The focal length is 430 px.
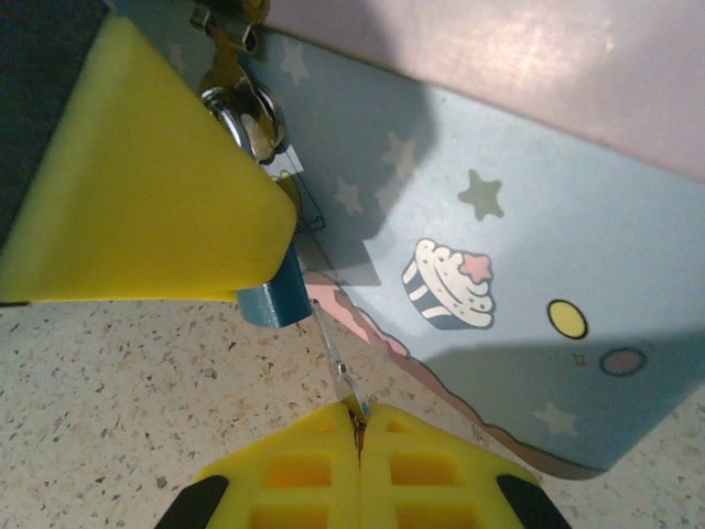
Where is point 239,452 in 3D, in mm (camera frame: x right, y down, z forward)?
(-19, 31, 72)

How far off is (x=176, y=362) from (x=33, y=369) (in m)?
0.064

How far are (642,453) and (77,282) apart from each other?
0.450 ft

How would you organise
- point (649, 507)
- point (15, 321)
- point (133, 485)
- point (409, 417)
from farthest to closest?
point (15, 321) → point (133, 485) → point (649, 507) → point (409, 417)

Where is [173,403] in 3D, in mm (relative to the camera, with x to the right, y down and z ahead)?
(-64, 47, 151)

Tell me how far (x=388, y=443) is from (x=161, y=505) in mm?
101

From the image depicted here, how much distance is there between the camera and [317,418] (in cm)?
8.3

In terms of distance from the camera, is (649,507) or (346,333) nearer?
(649,507)

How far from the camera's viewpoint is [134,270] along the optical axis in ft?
0.177

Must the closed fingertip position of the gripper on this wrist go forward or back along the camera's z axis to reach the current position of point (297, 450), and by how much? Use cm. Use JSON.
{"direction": "back", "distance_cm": 2.1}

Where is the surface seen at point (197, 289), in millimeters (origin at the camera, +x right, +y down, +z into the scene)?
(-23, 3, 63)

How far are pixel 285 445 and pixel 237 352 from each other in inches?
3.45

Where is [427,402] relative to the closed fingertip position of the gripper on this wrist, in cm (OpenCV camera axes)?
(2.1, 0.7, 4.1)

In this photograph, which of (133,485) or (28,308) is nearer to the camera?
(133,485)

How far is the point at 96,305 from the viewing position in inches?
7.09

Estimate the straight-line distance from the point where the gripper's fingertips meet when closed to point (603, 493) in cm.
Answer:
7.2

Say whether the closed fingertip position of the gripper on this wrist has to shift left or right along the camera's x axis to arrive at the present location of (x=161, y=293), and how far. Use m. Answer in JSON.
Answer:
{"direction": "left", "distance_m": 0.028}

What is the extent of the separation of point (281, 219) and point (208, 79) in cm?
3.5

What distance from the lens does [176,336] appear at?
16.4cm

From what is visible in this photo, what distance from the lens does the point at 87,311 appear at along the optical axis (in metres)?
0.180

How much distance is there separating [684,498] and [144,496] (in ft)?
0.507

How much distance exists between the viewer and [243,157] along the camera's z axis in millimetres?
63

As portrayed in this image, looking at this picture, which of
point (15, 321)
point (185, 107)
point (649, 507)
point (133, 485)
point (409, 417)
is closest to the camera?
point (185, 107)

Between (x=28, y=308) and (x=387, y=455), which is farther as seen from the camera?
(x=28, y=308)

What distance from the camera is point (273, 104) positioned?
7.9 centimetres

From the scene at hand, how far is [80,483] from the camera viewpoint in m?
0.144

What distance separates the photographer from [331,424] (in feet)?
0.270
